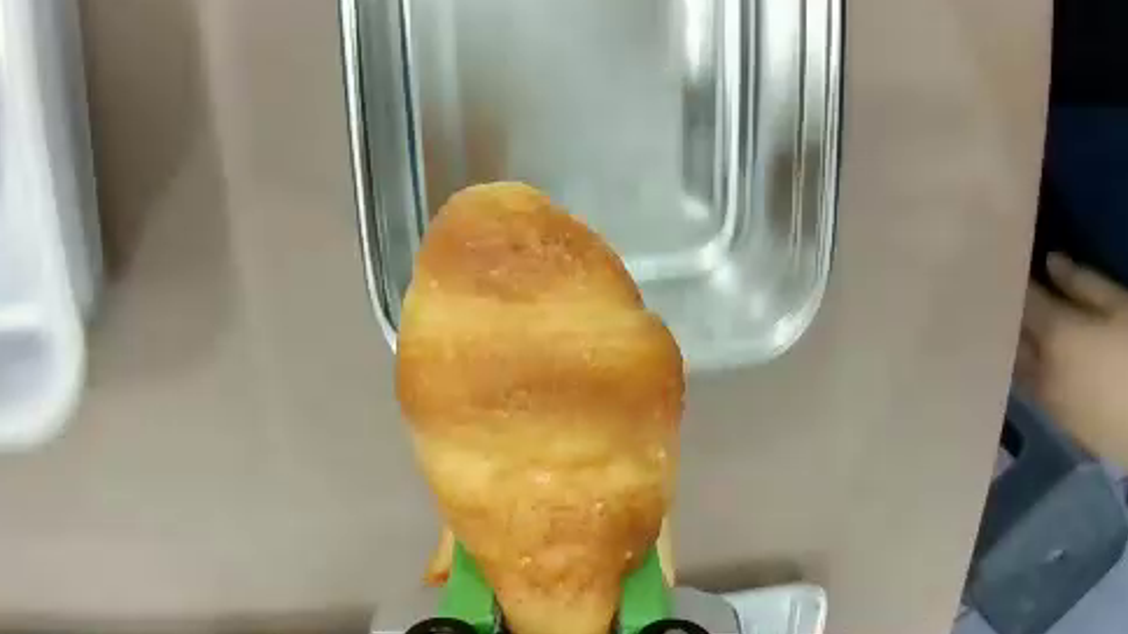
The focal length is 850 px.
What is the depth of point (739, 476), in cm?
31.5
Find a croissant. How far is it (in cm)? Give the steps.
Location: (537, 371)
Edges: (477, 188), (615, 606)
Apparent span = √((615 − 477)² + (606 − 188)²) = 440 px
Real span ≈ 6.3 cm
Distance = focal length × real span ÷ apparent span = 850 × 6.3 ÷ 440 = 12.2 cm
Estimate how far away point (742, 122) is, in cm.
26.0
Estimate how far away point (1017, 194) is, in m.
0.29
